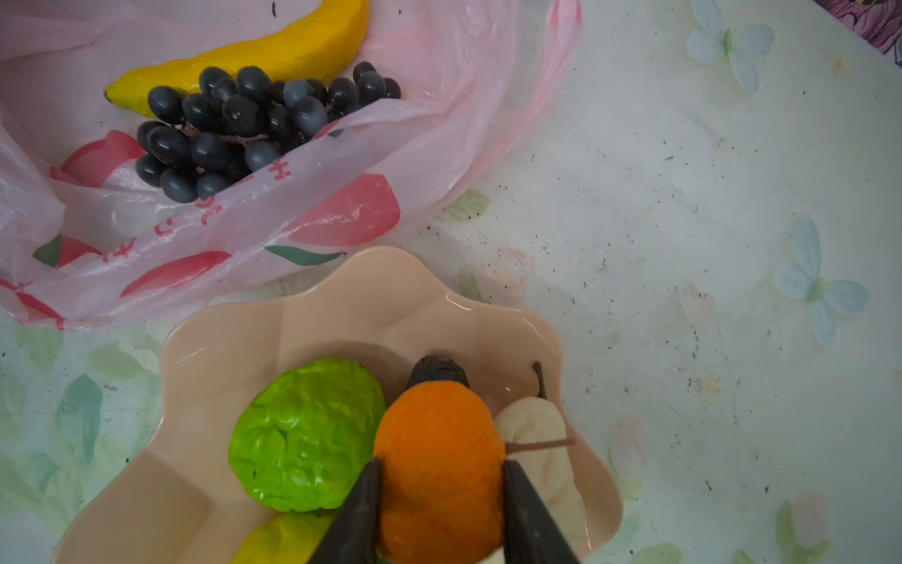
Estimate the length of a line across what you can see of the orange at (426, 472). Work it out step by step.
True span ≈ 3.2 cm
Edge pixels: (382, 472), (501, 472)
Span in the image = 501 - 382 = 119 px
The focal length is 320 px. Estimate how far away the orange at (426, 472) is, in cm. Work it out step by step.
Depth = focal length · true span / span in the image = 320 · 3.2 / 119 = 8.6 cm
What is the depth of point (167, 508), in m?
0.15
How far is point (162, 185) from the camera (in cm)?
17.8
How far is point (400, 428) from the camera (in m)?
0.09
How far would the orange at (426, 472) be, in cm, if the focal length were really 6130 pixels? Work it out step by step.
Depth = focal length · true span / span in the image = 6130 · 3.2 / 119 = 164.8 cm
